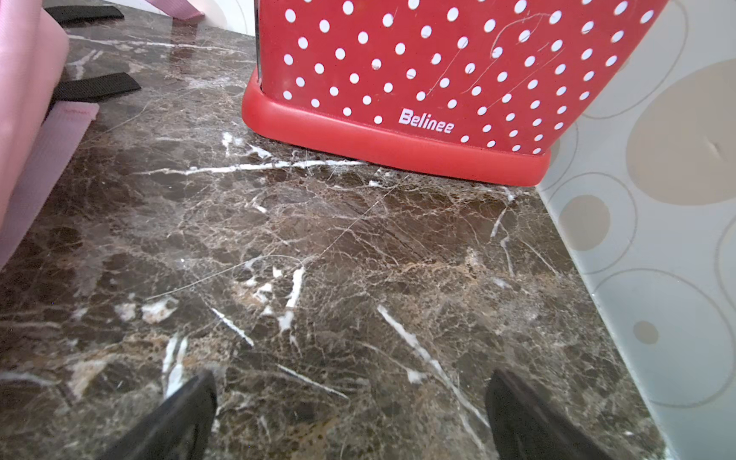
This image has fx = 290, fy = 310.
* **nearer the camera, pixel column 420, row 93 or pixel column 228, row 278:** Pixel column 228, row 278
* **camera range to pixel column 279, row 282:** 176 millimetres
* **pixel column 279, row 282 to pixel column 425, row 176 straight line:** 163 millimetres
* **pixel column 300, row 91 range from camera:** 202 millimetres
